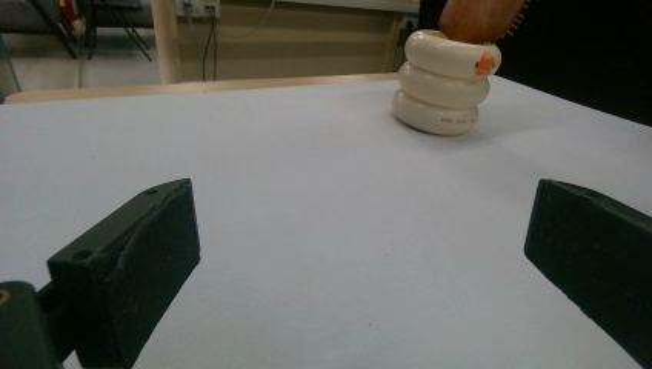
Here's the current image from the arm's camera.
1. From this vantage point, how far off is the spot at pixel (56, 82)? Reply in plain English.
Roughly 2196 millimetres.
2. For my depth test, please say which of the spot at pixel (591, 177) and the spot at pixel (635, 105) is the farther object. Reply in plain English.
The spot at pixel (635, 105) sits farther back.
3. Estimate the distance between the camera and the cup. Reply in plain English.
349 millimetres.
